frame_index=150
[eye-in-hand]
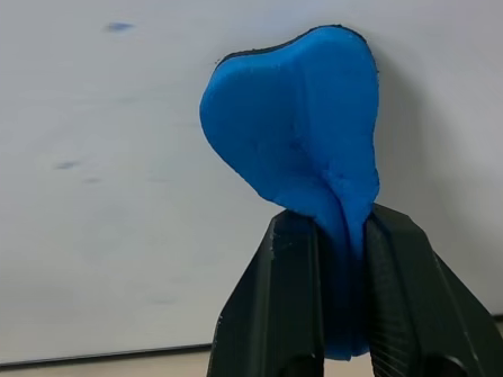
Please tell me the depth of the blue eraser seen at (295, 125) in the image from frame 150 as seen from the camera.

approx. 3.3 inches

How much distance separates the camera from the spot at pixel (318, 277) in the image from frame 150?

approx. 2.7 inches

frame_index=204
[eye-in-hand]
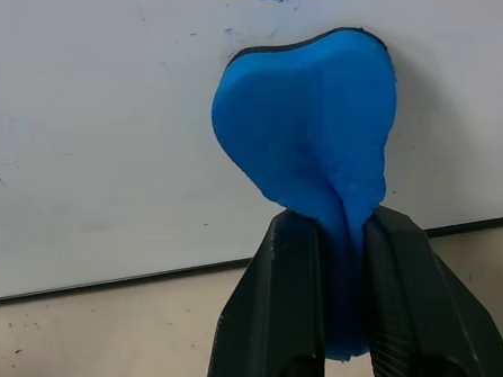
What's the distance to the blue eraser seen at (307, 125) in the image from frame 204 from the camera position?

approx. 3.2 inches

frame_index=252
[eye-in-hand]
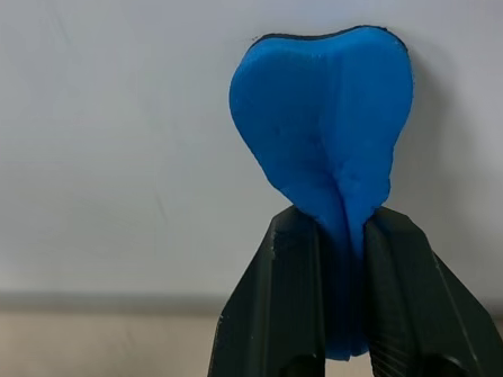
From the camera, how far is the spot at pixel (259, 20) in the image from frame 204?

approx. 3.3 inches

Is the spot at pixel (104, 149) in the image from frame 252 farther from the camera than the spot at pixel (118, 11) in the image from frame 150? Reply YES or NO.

YES

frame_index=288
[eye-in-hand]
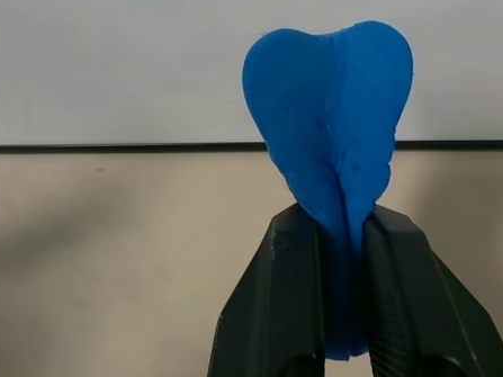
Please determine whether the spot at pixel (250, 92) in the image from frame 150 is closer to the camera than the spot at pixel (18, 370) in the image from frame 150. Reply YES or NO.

YES

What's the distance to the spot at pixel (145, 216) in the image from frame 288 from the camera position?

approx. 7.0 inches

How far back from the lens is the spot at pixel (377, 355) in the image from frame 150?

approx. 3.0 inches

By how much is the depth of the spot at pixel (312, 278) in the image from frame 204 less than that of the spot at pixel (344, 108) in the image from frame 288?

0.8 inches

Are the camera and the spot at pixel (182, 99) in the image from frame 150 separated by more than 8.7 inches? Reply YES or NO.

NO

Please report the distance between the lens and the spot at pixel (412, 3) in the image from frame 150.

approx. 3.2 inches

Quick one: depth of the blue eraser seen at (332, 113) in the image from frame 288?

approx. 3.5 inches

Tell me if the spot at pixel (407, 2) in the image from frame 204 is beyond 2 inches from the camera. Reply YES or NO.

YES

